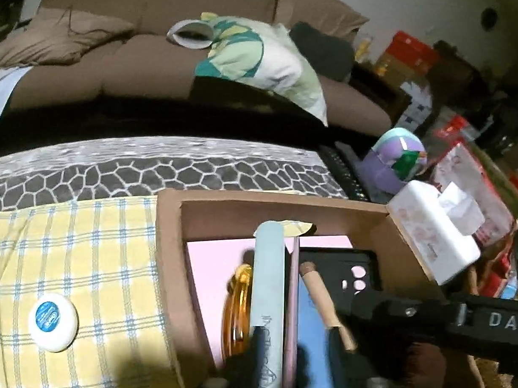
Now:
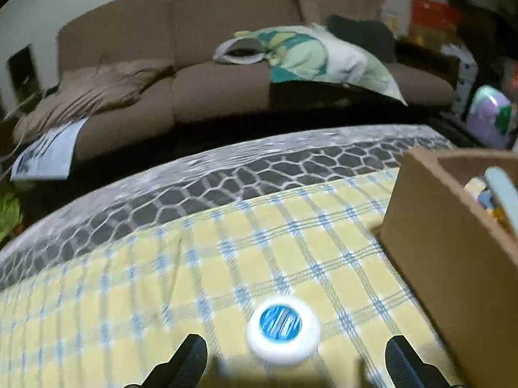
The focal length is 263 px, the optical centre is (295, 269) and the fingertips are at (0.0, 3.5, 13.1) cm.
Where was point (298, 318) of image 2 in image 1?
[58, 316]
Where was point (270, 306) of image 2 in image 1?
[45, 301]
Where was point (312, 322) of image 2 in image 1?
[68, 322]
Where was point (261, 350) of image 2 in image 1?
[32, 332]
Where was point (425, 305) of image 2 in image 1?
[172, 335]
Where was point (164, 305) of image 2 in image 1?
out of view
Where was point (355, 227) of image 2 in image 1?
[146, 246]
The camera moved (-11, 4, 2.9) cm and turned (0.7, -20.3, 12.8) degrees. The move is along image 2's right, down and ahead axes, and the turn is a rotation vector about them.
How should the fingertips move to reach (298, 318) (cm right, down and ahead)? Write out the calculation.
Same point in image 1: (58, 316)
Lens distortion: too large to triangulate
Estimated depth ≈ 15.6 cm
Right of the camera = (x - centre x) × depth / focal length = (298 - 295) × 15.6 / 263 = 0.2 cm
Down from the camera = (y - centre y) × depth / focal length = (318 - 269) × 15.6 / 263 = 2.9 cm
Offset = (right, down, depth) - fingertips = (0.2, 2.9, 15.6) - (0.0, 3.5, 13.1) = (0.2, -0.6, 2.5) cm
Is that point where the fingertips would close? no
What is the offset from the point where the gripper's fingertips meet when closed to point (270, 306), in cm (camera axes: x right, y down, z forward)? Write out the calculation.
Same point in image 1: (45, 301)
Lens distortion: too large to triangulate
Estimated depth ≈ 16.1 cm
Right of the camera = (x - centre x) × depth / focal length = (270 - 295) × 16.1 / 263 = -1.5 cm
Down from the camera = (y - centre y) × depth / focal length = (306 - 269) × 16.1 / 263 = 2.3 cm
Offset = (right, down, depth) - fingertips = (-1.5, 2.3, 16.1) - (0.0, 3.5, 13.1) = (-1.5, -1.2, 3.0) cm
Is that point where the fingertips would close? no
